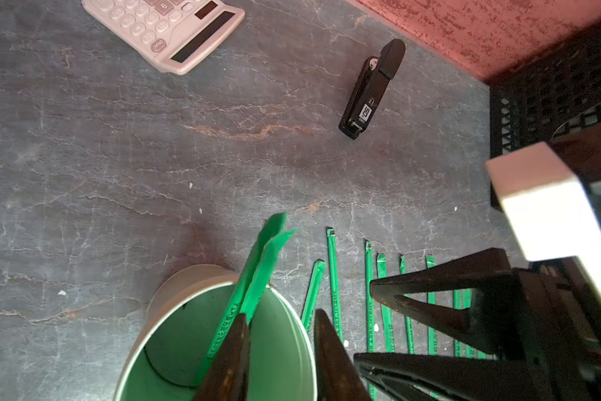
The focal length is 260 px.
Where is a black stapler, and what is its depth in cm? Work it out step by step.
Position in the image: (378, 69)
Edges: (345, 133), (395, 39)
Apparent size = √((395 − 345)² + (133 − 39)²) = 106 px
Real size ≈ 15.2 cm
Distance = focal length × real size / apparent size = 260 × 15.2 / 106 = 37.3 cm
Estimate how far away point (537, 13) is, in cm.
44.3
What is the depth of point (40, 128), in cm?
25.8
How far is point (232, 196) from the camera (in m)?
0.313
